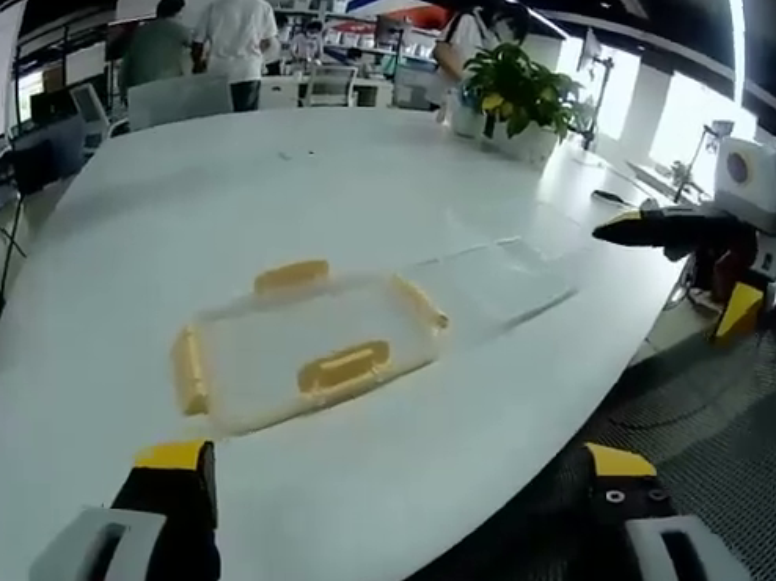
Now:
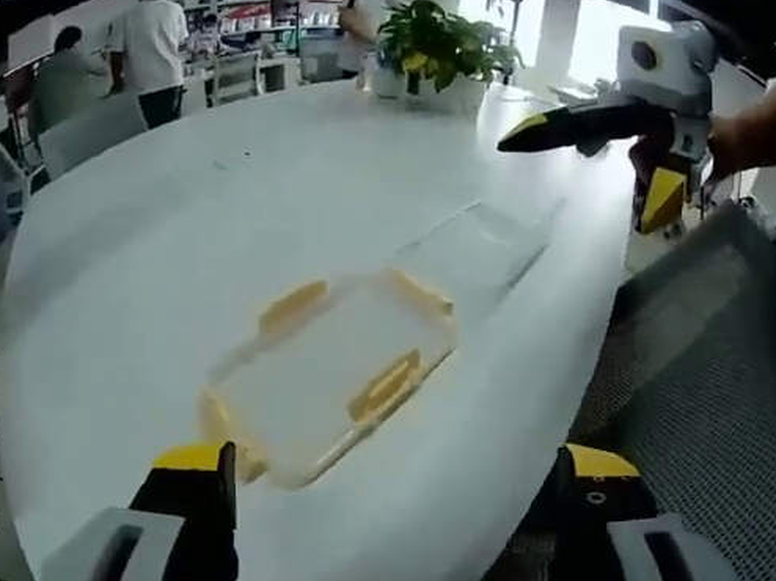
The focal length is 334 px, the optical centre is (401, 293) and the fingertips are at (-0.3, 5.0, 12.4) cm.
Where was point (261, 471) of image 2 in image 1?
[202, 410]
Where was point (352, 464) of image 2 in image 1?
[289, 431]
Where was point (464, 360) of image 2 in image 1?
[443, 373]
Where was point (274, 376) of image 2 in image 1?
[252, 333]
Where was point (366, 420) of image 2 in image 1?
[314, 394]
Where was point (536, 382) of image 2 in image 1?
[512, 416]
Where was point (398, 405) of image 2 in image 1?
[357, 394]
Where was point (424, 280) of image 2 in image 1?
[431, 292]
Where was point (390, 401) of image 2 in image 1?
[347, 384]
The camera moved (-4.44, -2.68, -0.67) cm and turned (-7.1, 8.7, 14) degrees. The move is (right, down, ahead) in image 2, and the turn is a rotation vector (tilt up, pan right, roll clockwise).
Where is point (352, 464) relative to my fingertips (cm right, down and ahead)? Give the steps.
Same point in image 1: (289, 431)
Lens distortion: noticeable, but triangulation still works here
Without the rotation = (289, 431) rotated by (7.1, -8.7, -14) degrees = (270, 420)
Shift in x = 270 − 352 = -82 px
Pixels from centre = 270 − 401 = -131 px
Depth = (focal length × move right − pixels from centre × move ahead) / shift = (334 × (-4.44) − (-131) × (-0.67)) / (-82) = (-1482.96 − 87.77) / (-82) = -1570.73 / (-82) = 19.2 cm
Right of the camera ≈ -3.1 cm
Down from the camera ≈ 11.0 cm
Offset = (right, down, depth) − fingertips = (-3.1, 11.0, 19.2) − (-0.3, 5.0, 12.4) = (-2.8, 6.0, 6.8) cm
Is that point where the fingertips would close? no
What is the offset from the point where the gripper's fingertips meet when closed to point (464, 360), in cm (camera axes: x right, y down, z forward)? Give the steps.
Same point in image 1: (443, 373)
Lens distortion: small
Without the rotation = (443, 373) rotated by (7.1, -8.7, -14) degrees = (405, 324)
Shift in x = 405 − 464 = -59 px
Pixels from centre = 405 − 401 = 4 px
Depth = (focal length × move right − pixels from centre × move ahead) / shift = (334 × (-4.44) − 4 × (-0.67)) / (-59) = (-1482.96 − (-2.68)) / (-59) = -1480.28 / (-59) = 25.1 cm
Right of the camera ≈ 4.8 cm
Down from the camera ≈ 5.2 cm
Offset = (right, down, depth) − fingertips = (4.8, 5.2, 25.1) − (-0.3, 5.0, 12.4) = (5.1, 0.2, 12.7) cm
Is that point where the fingertips would close? no
